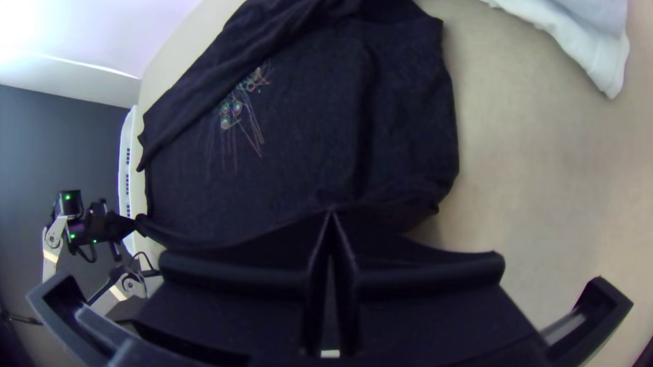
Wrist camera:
**Please identify which of the point at (x=431, y=87) and the point at (x=327, y=178) is nearest the camera. Answer in JSON.**
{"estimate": "point at (x=431, y=87)"}

**What's the depth to the point at (x=453, y=199) (centimetres)? Answer in JSON.**
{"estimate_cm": 15.8}

**What is the Euclidean distance between the point at (x=275, y=145) and the point at (x=327, y=178) (centimetres)? Answer in JSON.**
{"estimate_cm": 7.4}

**How far is the point at (x=275, y=145) from where the picture was taken (centimetres)? Answer in JSON.**
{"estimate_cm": 24.9}

**distance camera the point at (x=250, y=41)
Measure in centimetres. Answer in JSON.**
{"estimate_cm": 24.6}

**Checking: how far is the point at (x=170, y=198) from my camera right now (centimetres)? Answer in JSON.**
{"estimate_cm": 41.8}

